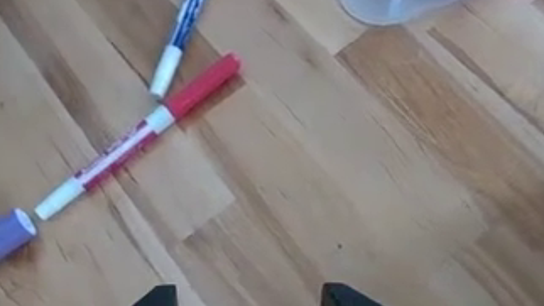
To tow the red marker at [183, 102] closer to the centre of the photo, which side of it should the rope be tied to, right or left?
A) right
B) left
A
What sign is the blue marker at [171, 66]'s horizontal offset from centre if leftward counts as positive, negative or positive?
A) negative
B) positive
B
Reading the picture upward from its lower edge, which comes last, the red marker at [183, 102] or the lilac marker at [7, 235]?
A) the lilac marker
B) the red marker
B
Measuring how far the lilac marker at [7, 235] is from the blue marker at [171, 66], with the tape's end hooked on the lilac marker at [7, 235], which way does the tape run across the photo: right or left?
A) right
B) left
A
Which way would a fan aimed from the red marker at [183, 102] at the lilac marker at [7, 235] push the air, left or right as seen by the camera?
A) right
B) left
B
